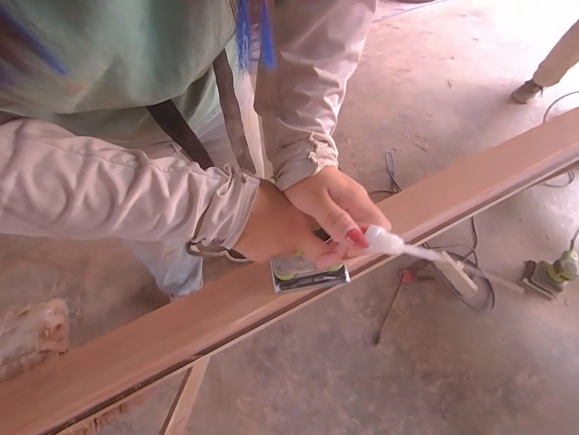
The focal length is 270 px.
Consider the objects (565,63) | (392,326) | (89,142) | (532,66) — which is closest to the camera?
(89,142)

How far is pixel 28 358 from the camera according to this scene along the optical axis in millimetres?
426

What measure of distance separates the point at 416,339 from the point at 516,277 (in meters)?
0.485

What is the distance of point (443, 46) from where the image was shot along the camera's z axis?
1745mm

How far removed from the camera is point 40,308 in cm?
47.5

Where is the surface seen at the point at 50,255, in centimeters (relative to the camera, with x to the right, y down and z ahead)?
(-99.1, 15.7, 112.6)

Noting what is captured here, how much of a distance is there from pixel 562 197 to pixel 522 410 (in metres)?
0.896

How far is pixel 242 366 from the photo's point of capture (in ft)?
3.009

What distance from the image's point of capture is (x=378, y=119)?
53.32 inches

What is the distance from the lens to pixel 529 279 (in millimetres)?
1004

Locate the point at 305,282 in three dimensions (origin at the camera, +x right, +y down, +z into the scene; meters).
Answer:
(0.021, 0.086, 0.360)

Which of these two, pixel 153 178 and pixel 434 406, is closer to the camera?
pixel 153 178

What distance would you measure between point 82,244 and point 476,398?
1.536m

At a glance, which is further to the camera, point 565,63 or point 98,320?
point 565,63

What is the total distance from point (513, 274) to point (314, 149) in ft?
3.916

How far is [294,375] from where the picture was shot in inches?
34.84

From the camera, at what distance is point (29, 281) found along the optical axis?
1.087 m

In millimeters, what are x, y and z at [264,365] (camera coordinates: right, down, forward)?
(-83, 494, 910)

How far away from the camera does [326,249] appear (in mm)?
281

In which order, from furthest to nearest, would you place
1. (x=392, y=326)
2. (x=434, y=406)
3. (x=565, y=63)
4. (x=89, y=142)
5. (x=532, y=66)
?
(x=532, y=66) > (x=565, y=63) > (x=392, y=326) > (x=434, y=406) > (x=89, y=142)

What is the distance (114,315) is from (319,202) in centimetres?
110.4

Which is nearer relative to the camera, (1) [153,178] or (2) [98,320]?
(1) [153,178]

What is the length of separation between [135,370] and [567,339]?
1.264 meters
